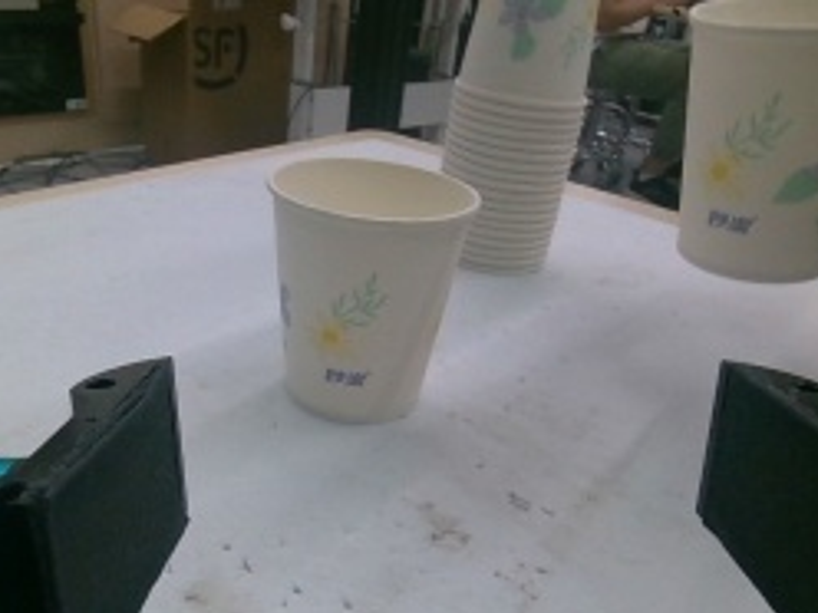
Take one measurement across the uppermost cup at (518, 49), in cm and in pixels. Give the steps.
Physical size ≈ 6.1 cm
Opposite edges: (470, 49), (592, 49)
Size in pixels = 592 - 470 = 122 px
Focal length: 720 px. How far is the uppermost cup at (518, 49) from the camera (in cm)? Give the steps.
Distance from the camera = focal length * physical size / size in pixels = 720 * 6.1 / 122 = 36.0 cm
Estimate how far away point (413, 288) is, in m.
0.23
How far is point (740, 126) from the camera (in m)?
0.22
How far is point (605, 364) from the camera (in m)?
0.33
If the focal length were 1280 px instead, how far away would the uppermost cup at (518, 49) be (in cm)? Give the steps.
Distance from the camera = focal length * physical size / size in pixels = 1280 * 6.1 / 122 = 64.0 cm
